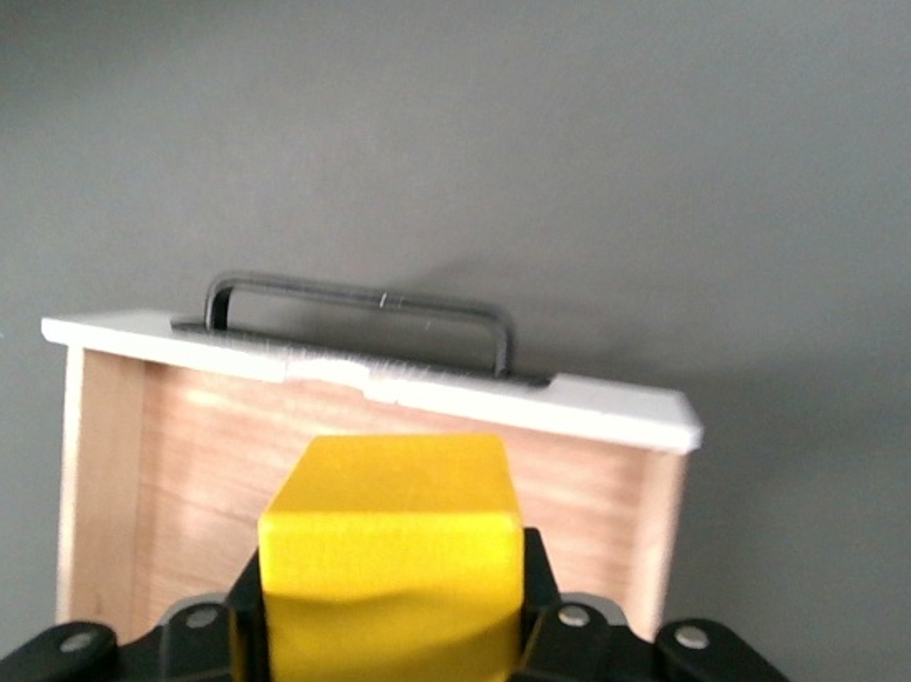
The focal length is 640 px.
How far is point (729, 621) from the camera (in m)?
0.438
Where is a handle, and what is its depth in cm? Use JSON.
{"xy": [241, 281], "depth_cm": 35.8}
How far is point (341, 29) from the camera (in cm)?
42.0
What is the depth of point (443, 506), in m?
0.124
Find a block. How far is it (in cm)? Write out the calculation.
Location: (392, 538)
Opposite edges: (264, 586), (521, 586)
Apparent span = 521 - 264 = 257 px
Real span ≈ 5.0 cm
Distance = focal length * real span / apparent span = 640 * 5.0 / 257 = 12.5 cm
